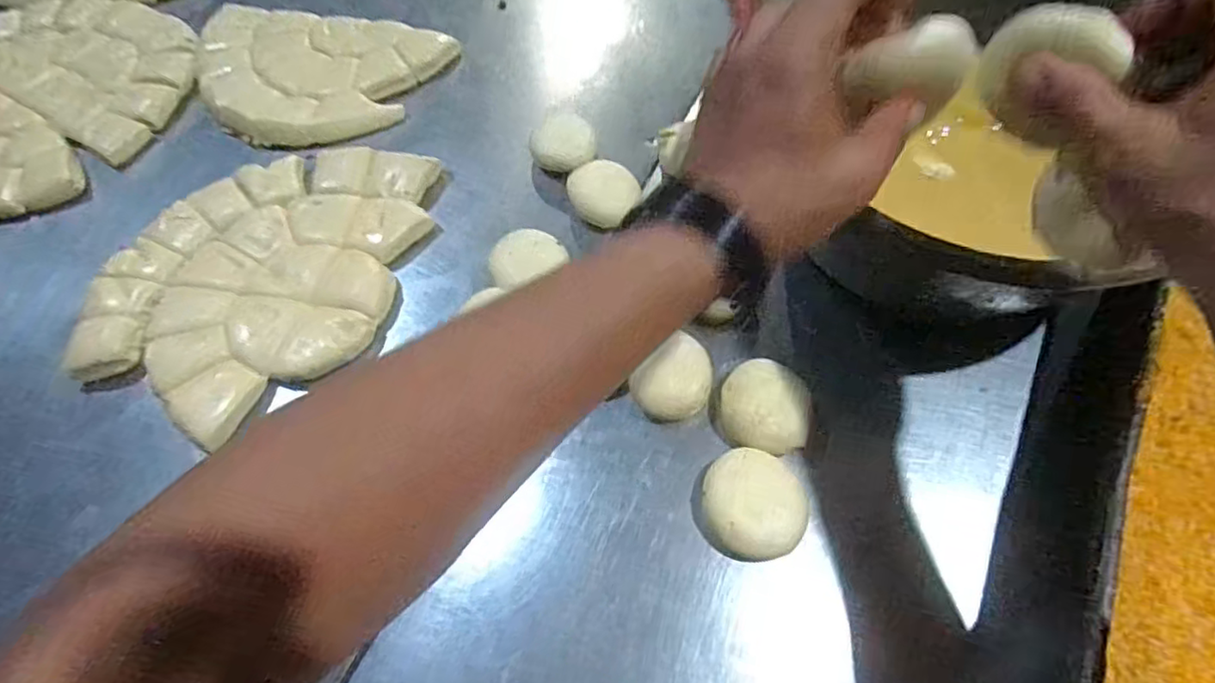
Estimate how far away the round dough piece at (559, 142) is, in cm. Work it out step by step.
Edge pixels: (529, 143), (596, 143)
Real span ≈ 5.7 cm
Span in the image = 596 - 529 = 67 px
Focal length ≈ 630 px
Depth = focal length * real span / span in the image = 630 * 5.7 / 67 = 53.6 cm
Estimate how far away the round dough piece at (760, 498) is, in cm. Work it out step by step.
Edge pixels: (695, 510), (810, 510)
Real span ≈ 7.0 cm
Span in the image = 810 - 695 = 115 px
Depth = focal length * real span / span in the image = 630 * 7.0 / 115 = 38.3 cm
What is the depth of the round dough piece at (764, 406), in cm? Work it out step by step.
Edge pixels: (766, 358), (766, 452)
Real span ≈ 6.0 cm
Span in the image = 452 - 358 = 94 px
Depth = focal length * real span / span in the image = 630 * 6.0 / 94 = 40.2 cm
